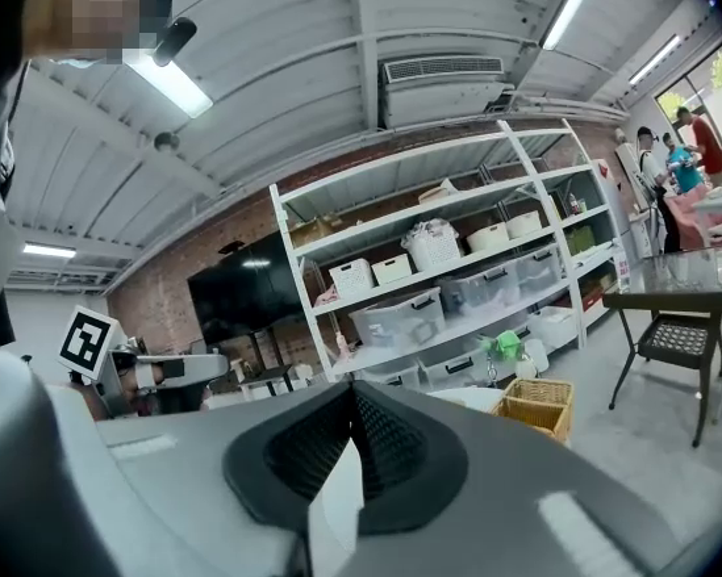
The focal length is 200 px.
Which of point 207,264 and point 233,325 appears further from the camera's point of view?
point 207,264

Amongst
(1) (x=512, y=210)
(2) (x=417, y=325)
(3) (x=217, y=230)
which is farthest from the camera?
(3) (x=217, y=230)

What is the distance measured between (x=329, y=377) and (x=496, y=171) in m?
2.562

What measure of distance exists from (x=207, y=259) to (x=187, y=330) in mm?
997

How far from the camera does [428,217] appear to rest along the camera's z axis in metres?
1.431

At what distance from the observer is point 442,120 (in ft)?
5.567

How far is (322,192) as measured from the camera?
1408 mm

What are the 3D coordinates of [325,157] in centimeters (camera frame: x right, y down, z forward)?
(-37.3, -142.0, 188.7)

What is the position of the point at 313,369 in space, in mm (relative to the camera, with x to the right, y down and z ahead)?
(-468, 817, 1870)

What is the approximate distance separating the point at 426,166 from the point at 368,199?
0.608 metres

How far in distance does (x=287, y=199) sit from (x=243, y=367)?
1.802 metres

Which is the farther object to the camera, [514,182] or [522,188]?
[522,188]

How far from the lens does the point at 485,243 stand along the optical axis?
1276mm

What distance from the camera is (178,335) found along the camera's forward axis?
207.6 centimetres

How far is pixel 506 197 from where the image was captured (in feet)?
5.204

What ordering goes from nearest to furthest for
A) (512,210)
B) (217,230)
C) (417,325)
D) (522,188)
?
1. (417,325)
2. (522,188)
3. (512,210)
4. (217,230)

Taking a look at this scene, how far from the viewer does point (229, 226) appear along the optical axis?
1972mm

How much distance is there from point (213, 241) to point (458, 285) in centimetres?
258.5

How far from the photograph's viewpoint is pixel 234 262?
1476 mm

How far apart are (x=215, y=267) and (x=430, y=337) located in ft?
5.956

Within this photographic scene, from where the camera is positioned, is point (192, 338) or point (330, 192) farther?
point (192, 338)

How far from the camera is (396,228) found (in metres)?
1.531

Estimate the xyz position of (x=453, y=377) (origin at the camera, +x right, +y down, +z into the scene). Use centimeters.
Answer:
(59.6, 57.6, 116.3)
